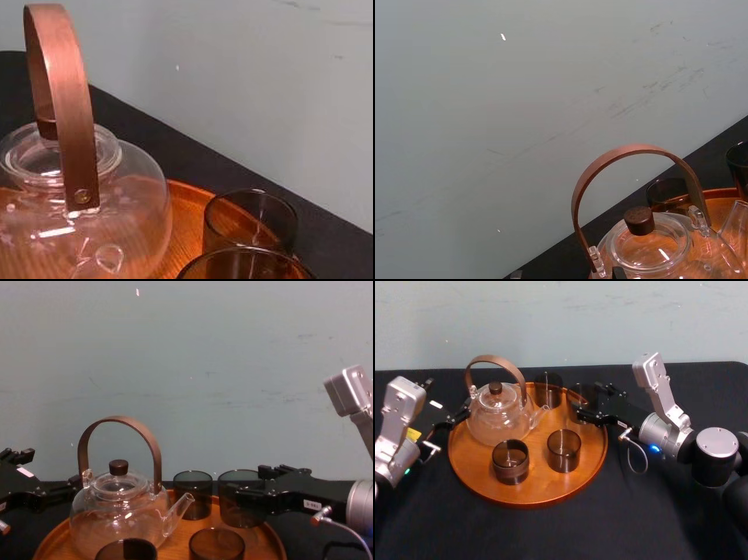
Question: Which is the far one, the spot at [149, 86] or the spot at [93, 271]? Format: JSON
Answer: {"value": "spot at [149, 86]"}

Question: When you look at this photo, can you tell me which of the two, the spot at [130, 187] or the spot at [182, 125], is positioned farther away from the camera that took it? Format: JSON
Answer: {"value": "spot at [182, 125]"}

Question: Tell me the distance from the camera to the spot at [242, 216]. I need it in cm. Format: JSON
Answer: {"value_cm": 32.1}

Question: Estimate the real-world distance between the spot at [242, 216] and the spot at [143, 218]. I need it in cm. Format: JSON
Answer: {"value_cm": 7.8}

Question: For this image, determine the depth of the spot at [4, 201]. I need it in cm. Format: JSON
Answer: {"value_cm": 27.5}

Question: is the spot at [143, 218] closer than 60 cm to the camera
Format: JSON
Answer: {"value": true}

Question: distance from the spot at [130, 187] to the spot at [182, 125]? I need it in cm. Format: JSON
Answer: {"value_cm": 27.0}

